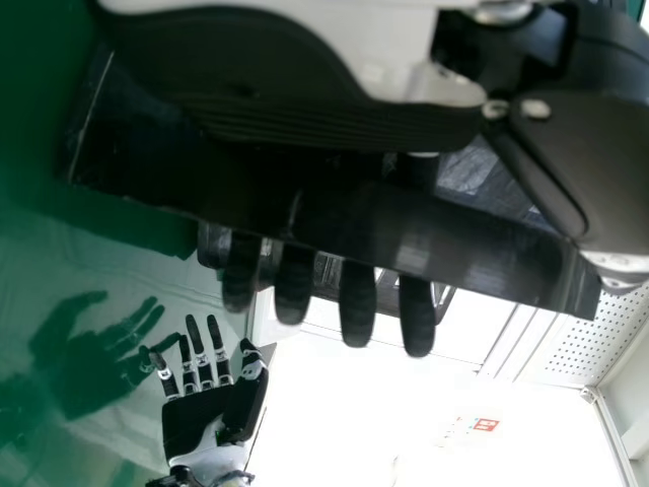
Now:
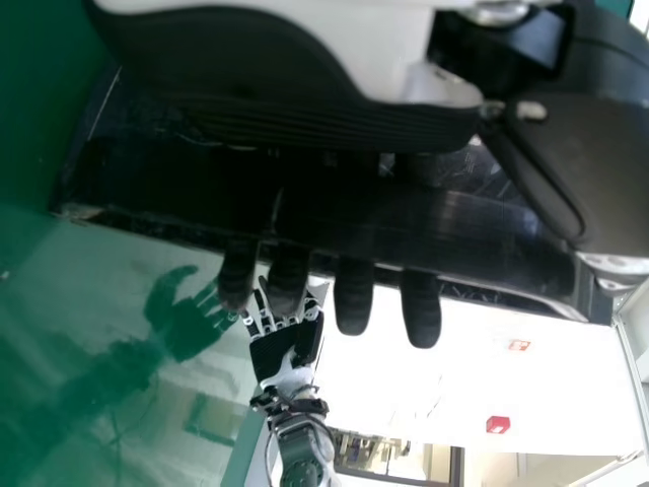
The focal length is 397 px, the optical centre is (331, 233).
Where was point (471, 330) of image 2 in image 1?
[433, 408]
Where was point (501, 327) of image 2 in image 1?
[467, 405]
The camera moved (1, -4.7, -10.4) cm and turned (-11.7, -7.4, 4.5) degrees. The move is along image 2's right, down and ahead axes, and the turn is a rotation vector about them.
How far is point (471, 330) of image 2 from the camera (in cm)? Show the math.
Same point in image 1: (433, 408)
Lens distortion: too large to triangulate
Depth by eye ≈ 98.5 cm
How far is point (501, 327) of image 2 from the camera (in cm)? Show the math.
Same point in image 1: (467, 405)
Lens distortion: too large to triangulate
Depth by eye ≈ 96.5 cm
